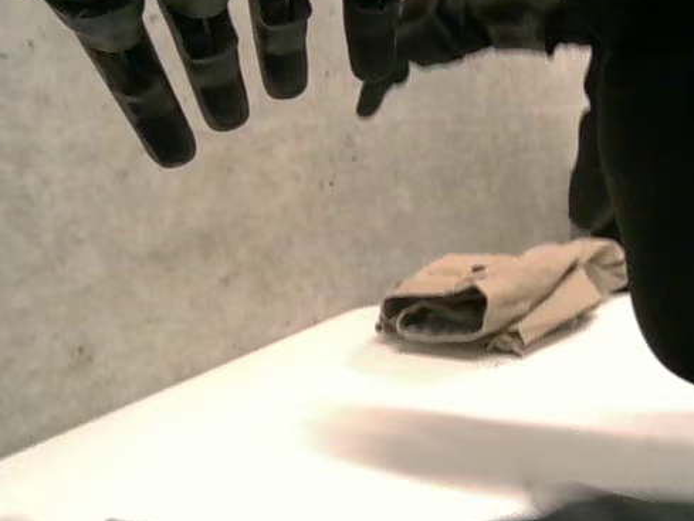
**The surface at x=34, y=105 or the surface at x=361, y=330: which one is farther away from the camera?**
Probably the surface at x=361, y=330.

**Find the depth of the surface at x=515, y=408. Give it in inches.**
Somewhere near 15.6 in.

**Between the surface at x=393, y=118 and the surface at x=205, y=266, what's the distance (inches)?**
Looks like 19.1 in.

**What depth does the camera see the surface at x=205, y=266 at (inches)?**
29.1 in from the camera.

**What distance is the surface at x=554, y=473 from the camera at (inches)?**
That's 11.9 in.

